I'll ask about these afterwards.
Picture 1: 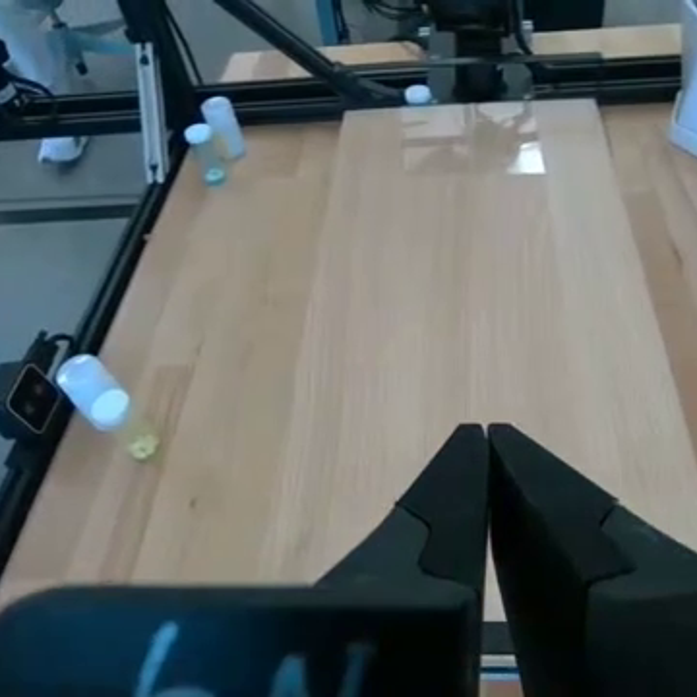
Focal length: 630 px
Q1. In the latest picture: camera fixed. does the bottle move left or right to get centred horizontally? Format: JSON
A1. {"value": "right"}

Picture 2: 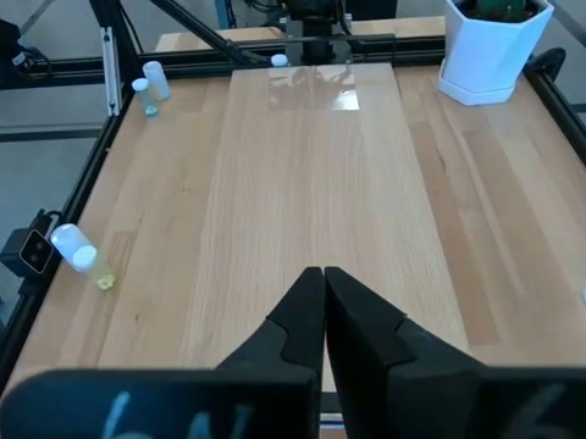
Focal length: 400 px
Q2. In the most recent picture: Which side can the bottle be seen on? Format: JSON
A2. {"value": "left"}

